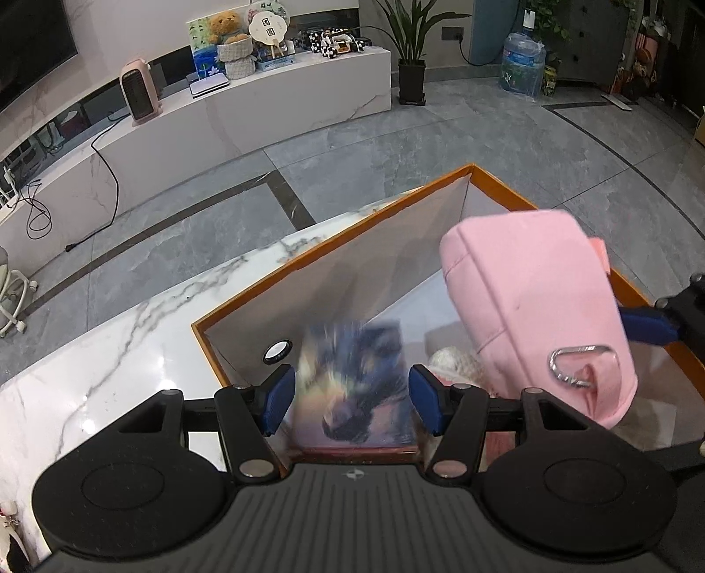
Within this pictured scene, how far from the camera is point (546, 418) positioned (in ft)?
0.262

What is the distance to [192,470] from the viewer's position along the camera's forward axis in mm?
54

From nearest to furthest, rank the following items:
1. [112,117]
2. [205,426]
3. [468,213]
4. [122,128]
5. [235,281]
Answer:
[205,426] → [468,213] → [235,281] → [122,128] → [112,117]

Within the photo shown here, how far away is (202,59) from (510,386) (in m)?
1.476

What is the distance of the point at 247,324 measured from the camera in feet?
0.571

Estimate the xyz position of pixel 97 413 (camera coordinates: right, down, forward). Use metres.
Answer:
(-0.249, 0.115, 0.231)

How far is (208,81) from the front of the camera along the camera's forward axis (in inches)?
39.85

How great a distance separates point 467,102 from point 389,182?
0.886 meters

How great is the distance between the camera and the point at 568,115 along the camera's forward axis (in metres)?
1.432

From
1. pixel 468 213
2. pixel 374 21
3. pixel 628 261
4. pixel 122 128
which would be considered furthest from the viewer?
pixel 374 21

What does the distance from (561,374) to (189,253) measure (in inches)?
39.26

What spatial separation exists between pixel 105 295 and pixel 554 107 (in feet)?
7.889

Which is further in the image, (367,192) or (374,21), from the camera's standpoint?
(374,21)

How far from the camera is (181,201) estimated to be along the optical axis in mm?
1059

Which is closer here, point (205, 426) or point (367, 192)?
point (205, 426)

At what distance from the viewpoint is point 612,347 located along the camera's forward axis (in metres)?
0.114

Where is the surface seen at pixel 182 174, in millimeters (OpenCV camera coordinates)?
(-674, -470, 1103)

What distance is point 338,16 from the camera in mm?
1118

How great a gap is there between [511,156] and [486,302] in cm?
126.7

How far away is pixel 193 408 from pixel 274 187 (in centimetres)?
106.6

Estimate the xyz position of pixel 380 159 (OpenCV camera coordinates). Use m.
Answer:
(0.095, -0.481, 1.109)

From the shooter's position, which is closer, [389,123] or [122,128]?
[122,128]

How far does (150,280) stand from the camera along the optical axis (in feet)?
2.804
